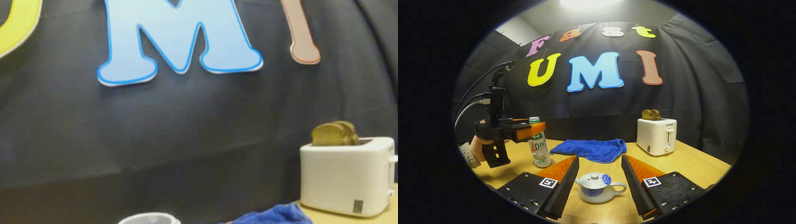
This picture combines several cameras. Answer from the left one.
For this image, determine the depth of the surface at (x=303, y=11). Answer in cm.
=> 67.8 centimetres.
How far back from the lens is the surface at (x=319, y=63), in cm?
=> 65.1 centimetres.
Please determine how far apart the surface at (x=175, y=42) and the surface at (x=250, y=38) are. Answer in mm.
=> 197 millimetres.
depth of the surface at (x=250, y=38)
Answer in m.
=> 0.579 metres.
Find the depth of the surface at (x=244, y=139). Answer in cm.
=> 52.7 centimetres.
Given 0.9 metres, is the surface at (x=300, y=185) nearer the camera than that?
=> Yep.
